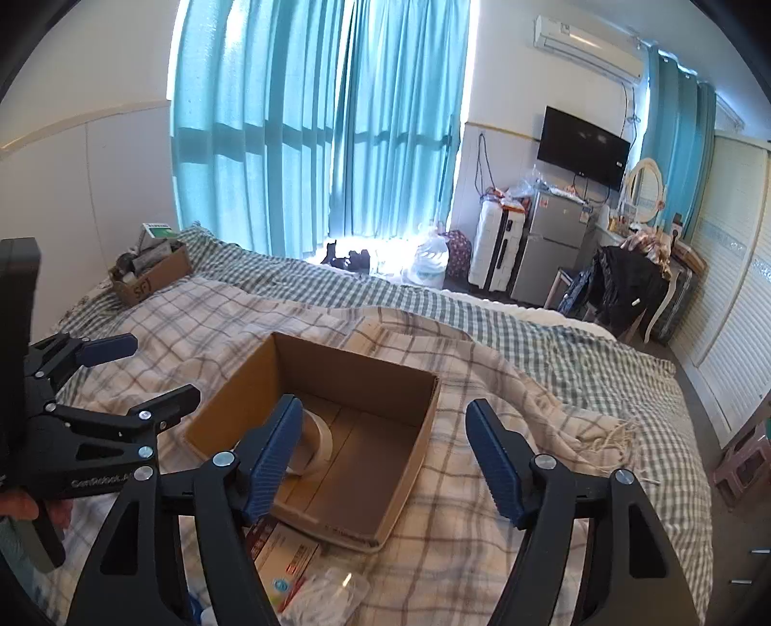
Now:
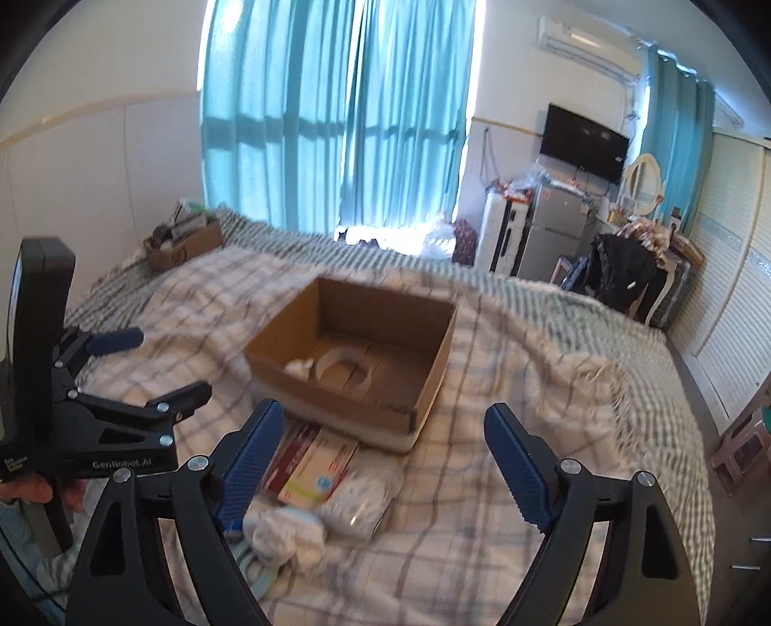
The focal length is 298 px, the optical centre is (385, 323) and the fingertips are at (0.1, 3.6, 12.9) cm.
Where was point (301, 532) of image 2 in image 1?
out of view
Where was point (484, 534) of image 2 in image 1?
out of view
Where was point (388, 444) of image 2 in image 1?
[352, 547]
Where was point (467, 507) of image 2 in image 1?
[439, 618]
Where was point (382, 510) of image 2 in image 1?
[344, 620]
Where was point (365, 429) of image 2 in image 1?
[322, 538]
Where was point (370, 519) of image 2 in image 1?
out of view
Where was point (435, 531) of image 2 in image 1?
out of view
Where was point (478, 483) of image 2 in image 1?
[455, 594]
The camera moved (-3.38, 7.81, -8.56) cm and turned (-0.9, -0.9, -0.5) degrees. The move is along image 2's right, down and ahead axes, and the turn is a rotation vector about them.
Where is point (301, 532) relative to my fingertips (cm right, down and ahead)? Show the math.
Same point in image 1: out of view, so can't triangulate
Depth ~ 18.9 cm
Right of the camera ~ -6.7 cm
Down from the camera ~ 16.8 cm
Offset = (right, down, depth) - fingertips = (-6.7, 16.8, 18.9) - (0.1, 3.6, 12.9) = (-6.8, 13.2, 6.0) cm
Would closing now pinch that exact spot? no
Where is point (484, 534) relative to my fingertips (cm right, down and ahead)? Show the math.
Same point in image 1: out of view, so can't triangulate
Depth ~ 21.3 cm
Right of the camera ~ 9.2 cm
Down from the camera ~ 19.6 cm
Offset = (right, down, depth) - fingertips = (9.2, 19.6, 21.3) - (0.1, 3.6, 12.9) = (9.1, 16.0, 8.4) cm
Would closing now pinch that exact spot? no
